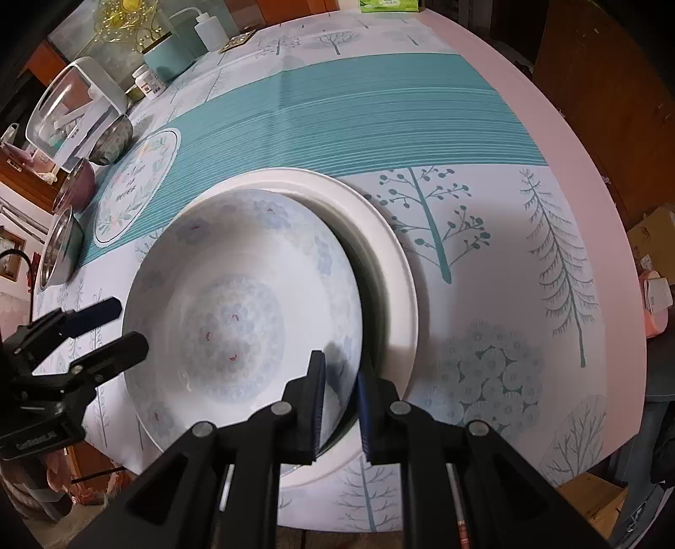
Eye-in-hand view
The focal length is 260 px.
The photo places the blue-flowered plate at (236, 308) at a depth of 0.16 m.
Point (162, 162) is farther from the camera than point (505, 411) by 0.13 m.
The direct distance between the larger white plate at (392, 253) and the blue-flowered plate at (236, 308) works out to 0.10 m.
